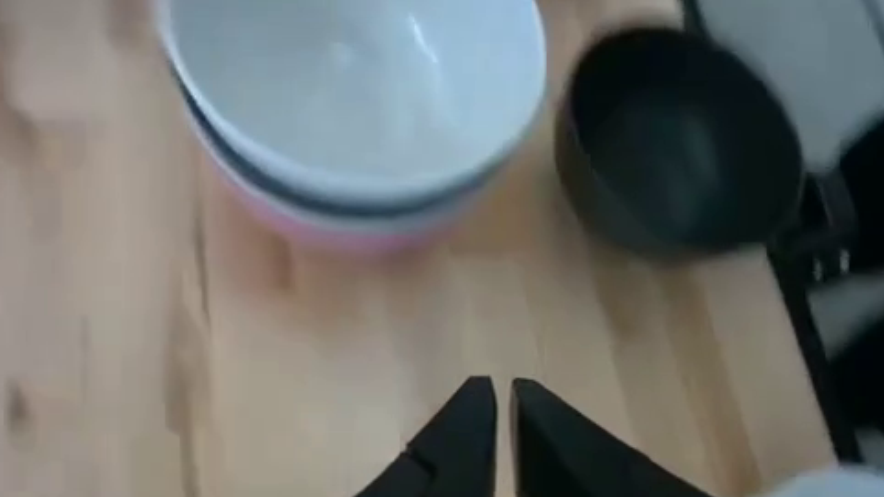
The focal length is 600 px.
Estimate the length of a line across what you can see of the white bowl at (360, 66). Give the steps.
True size ≈ 13.9 cm
Edges: (184, 86), (543, 86)
Apparent size = 543 − 184 = 359 px
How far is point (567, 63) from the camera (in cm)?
41.7
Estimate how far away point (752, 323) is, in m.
0.390
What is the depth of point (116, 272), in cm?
29.5
